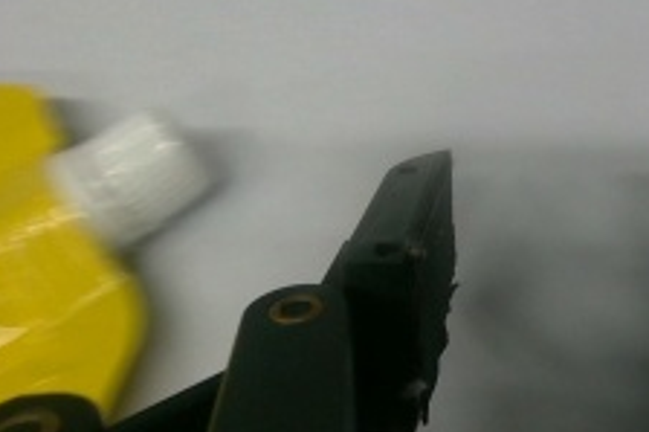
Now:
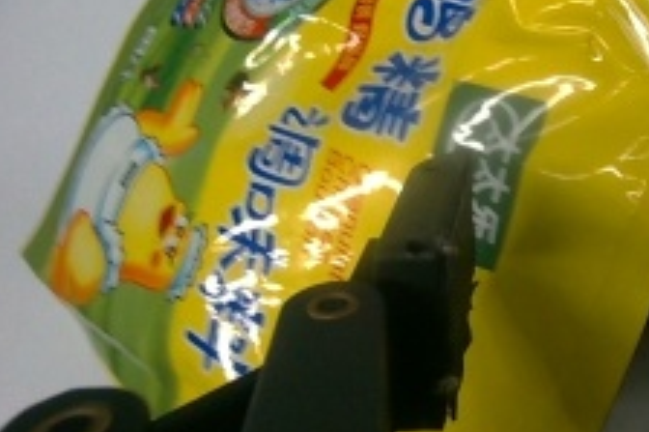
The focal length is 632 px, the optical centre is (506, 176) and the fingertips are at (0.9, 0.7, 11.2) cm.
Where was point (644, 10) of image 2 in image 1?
[55, 263]
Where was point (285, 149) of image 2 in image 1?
out of view
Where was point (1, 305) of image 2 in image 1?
out of view
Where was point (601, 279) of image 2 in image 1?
out of view
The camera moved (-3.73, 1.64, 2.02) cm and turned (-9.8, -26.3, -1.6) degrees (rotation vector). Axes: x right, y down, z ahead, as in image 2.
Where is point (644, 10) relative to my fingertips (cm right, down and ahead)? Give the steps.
In image 1: (55, 263)
Lens distortion: small
With the camera's turn undone = (55, 263) rotated by (9.8, 26.3, 1.6) degrees = (405, 140)
Parallax in x = 405 - 644 = -239 px
Pixels from centre = 405 - 506 = -101 px
Depth = (focal length * move right - pixels from centre * move ahead) / parallax = (632 * (-3.73) - (-101) * 2.02) / (-239) = (-2357.36 - (-204.02)) / (-239) = -2153.34 / (-239) = 9.0 cm
Right of the camera = (x - centre x) * depth / focal length = (644 - 506) * 9.0 / 632 = 2.0 cm
Down from the camera = (y - centre y) * depth / focal length = (10 - 176) * 9.0 / 632 = -2.4 cm
Offset = (right, down, depth) - fingertips = (2.0, -2.4, 9.0) - (0.9, 0.7, 11.2) = (1.1, -3.1, -2.2) cm
Would closing now pinch that exact spot? no
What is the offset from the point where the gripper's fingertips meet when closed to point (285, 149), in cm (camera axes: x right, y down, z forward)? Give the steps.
In image 1: out of view, so can't triangulate
Depth ≈ 13.6 cm
Right of the camera = (x - centre x) * depth / focal length = (285 - 506) * 13.6 / 632 = -4.8 cm
Down from the camera = (y - centre y) * depth / focal length = (149 - 176) * 13.6 / 632 = -0.6 cm
Offset = (right, down, depth) - fingertips = (-4.8, -0.6, 13.6) - (0.9, 0.7, 11.2) = (-5.7, -1.3, 2.4) cm
Would closing now pinch that exact spot? no
